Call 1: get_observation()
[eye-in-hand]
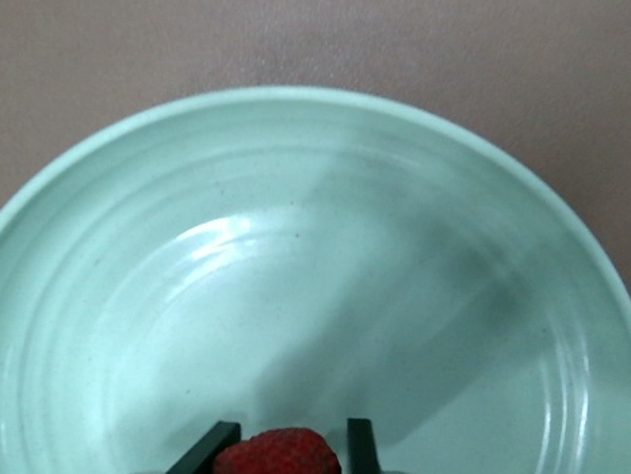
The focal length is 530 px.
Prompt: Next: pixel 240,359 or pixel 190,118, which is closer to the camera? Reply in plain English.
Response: It's pixel 190,118.

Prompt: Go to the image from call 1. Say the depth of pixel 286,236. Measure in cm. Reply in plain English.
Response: Maybe 15.1 cm.

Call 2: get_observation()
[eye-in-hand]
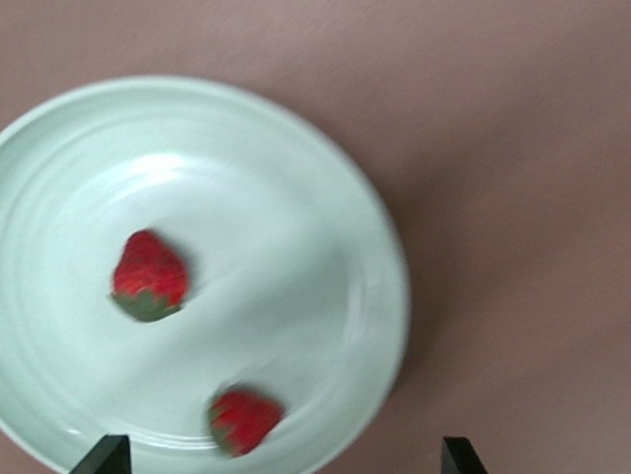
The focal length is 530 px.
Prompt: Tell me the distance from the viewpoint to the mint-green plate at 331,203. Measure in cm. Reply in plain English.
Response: That's 22.3 cm.

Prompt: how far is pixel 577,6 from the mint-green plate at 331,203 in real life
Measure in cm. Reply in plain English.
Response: The distance is about 13.0 cm.

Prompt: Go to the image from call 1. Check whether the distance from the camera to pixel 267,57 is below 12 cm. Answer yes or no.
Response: no

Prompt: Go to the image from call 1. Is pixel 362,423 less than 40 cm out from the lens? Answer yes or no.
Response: yes

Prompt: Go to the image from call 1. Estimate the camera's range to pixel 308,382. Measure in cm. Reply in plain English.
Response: Looks like 15.6 cm.

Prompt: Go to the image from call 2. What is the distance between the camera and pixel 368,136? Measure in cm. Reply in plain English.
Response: Maybe 22.8 cm.

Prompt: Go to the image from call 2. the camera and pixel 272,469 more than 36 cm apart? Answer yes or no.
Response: no

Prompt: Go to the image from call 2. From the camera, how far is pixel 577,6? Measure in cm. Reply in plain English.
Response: Pixel 577,6 sits about 21.5 cm away.

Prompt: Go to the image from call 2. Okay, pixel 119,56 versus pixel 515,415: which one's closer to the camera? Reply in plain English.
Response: That's pixel 119,56.

